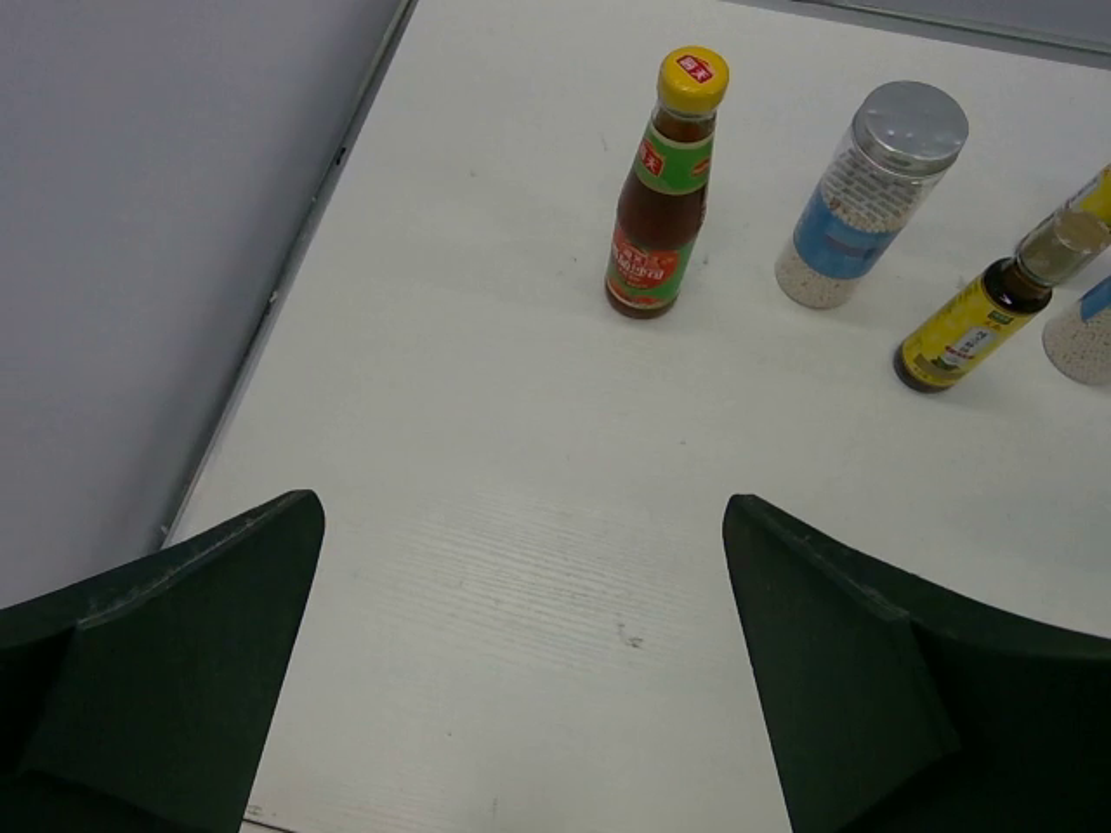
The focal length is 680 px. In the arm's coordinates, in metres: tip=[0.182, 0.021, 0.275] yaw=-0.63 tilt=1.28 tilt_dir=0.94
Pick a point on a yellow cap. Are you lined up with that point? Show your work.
Yellow cap: pixel (691, 85)
Going straight down, the gripper lands at: (532, 632)
Gap right in the image ≈ 0.071 m
Gap up in the image ≈ 0.217 m
Image right, in the arm's axes = (cos(yaw), sin(yaw)) = (cos(-0.63), sin(-0.63)) = (0.808, -0.589)
Image up, in the arm's axes = (-sin(yaw), cos(yaw)) = (0.589, 0.808)
Move = gap right × image right + gap up × image up = 0.071 × (0.808, -0.589) + 0.217 × (0.589, 0.808) = (0.185, 0.134) m
Goal = tip + move = (0.182, 0.021) + (0.185, 0.134) = (0.367, 0.155) m
Length of the move = √(0.185² + 0.134²) = 0.228 m
Lined up (within 0.02 m)? 0.228 ≥ 0.02, so no
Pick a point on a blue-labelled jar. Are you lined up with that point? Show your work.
Blue-labelled jar: pixel (908, 131)
Going straight down, the gripper lands at: (532, 632)
Gap right in the image ≈ 0.193 m
Gap up in the image ≈ 0.235 m
Image right, in the arm's axes = (cos(yaw), sin(yaw)) = (cos(-0.63), sin(-0.63)) = (0.808, -0.589)
Image up, in the arm's axes = (-sin(yaw), cos(yaw)) = (0.589, 0.808)
Move = gap right × image right + gap up × image up = 0.193 × (0.808, -0.589) + 0.235 × (0.589, 0.808) = (0.294, 0.076) m
Goal = tip + move = (0.182, 0.021) + (0.294, 0.076) = (0.476, 0.097) m
Length of the move = √(0.294² + 0.076²) = 0.304 m
Lined up (within 0.02 m)? 0.304 ≥ 0.02, so no
